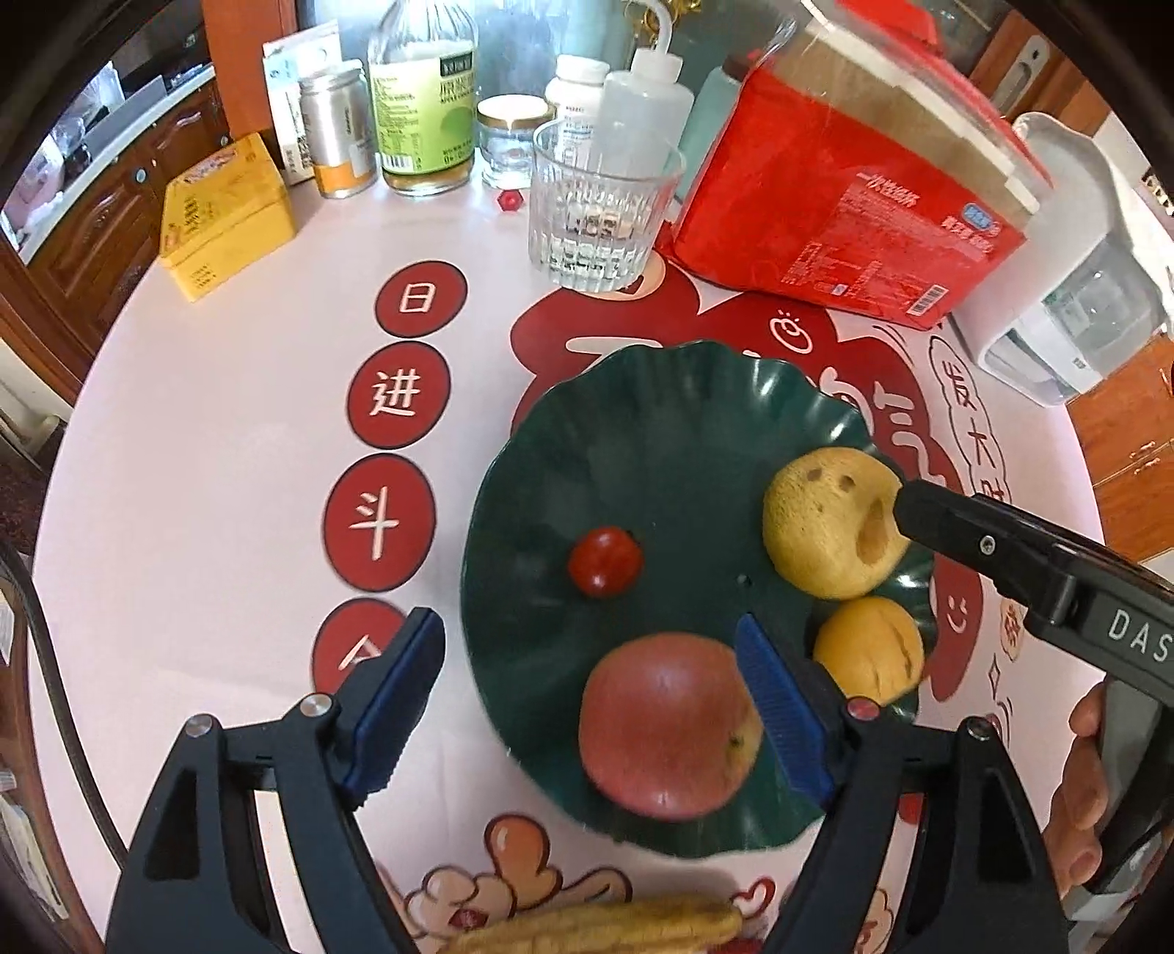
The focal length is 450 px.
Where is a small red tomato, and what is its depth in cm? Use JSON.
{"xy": [605, 564], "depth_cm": 17.0}
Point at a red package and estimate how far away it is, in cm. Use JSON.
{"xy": [862, 180], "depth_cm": 16.5}
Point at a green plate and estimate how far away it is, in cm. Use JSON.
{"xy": [666, 445], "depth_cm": 20.9}
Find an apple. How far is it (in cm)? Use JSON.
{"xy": [670, 726], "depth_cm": 12.0}
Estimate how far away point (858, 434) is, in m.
0.216
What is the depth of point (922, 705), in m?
0.195
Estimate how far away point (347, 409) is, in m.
0.203
